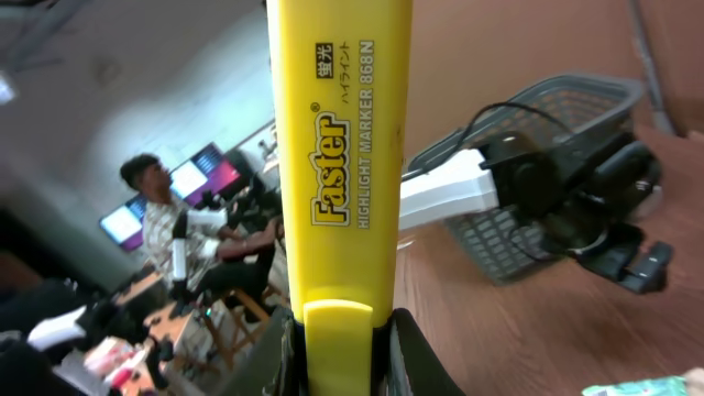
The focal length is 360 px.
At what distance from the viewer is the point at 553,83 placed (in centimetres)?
89.3

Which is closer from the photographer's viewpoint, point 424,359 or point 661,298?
point 424,359

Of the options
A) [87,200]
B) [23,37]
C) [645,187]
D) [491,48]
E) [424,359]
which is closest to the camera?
[424,359]

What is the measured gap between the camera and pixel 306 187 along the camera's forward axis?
7.0 centimetres

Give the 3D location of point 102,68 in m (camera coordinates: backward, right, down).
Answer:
(-3.769, -2.622, -1.364)

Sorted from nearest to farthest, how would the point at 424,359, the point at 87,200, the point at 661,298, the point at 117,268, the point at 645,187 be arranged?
1. the point at 424,359
2. the point at 645,187
3. the point at 661,298
4. the point at 87,200
5. the point at 117,268

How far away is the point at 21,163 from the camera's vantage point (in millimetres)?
3987

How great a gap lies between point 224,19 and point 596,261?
13.604 feet

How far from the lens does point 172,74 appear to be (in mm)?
3860

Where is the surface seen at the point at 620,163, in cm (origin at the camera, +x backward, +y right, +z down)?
(-36.5, 28.1, -3.4)

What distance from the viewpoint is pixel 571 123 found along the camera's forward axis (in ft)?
2.94

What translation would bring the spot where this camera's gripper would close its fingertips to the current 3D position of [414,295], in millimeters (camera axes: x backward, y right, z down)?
(-897, 182, 240)

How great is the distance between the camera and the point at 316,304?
0.08m

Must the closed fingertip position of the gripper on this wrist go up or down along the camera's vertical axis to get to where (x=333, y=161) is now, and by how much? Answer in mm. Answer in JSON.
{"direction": "up", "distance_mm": 42}

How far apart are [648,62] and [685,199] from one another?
402 millimetres

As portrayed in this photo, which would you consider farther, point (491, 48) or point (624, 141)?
point (491, 48)

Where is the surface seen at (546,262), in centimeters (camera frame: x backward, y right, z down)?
(-75.4, 42.0, 14.0)

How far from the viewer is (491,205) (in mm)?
383

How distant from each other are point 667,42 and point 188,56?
402.7 centimetres

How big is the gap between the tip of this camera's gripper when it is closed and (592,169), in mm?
388

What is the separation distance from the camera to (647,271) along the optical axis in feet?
1.39

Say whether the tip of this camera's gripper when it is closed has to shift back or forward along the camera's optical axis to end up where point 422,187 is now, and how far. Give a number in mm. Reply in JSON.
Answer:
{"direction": "forward", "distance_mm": 327}

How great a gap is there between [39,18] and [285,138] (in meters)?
4.95

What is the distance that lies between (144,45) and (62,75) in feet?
3.05

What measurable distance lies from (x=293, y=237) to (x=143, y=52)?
454.1cm

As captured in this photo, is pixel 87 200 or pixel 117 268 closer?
pixel 87 200

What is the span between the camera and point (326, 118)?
0.07m
